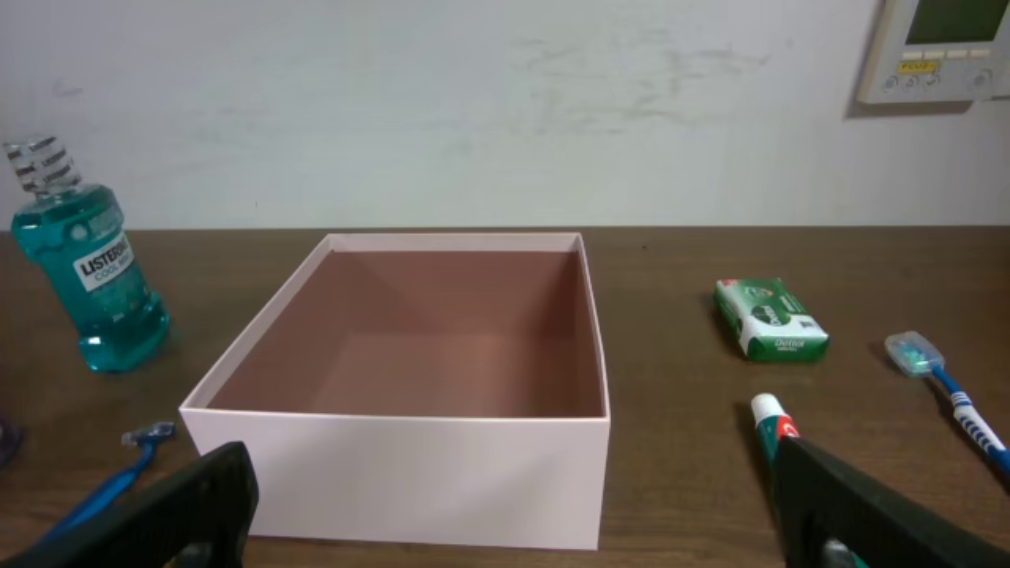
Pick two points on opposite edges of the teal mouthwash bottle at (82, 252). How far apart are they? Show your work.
Physical size ≈ 17.6 cm
Endpoints: (27, 142), (138, 363)
Apparent size = √((138 - 27)² + (363 - 142)²) = 247 px
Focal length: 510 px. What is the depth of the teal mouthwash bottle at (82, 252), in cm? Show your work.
Depth = focal length · physical size / apparent size = 510 · 17.6 / 247 = 36.3 cm
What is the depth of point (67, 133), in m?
0.613
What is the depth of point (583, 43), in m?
0.536
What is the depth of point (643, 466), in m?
0.306
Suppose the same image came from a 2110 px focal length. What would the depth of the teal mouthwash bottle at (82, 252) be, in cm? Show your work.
Depth = focal length · physical size / apparent size = 2110 · 17.6 / 247 = 150.3 cm
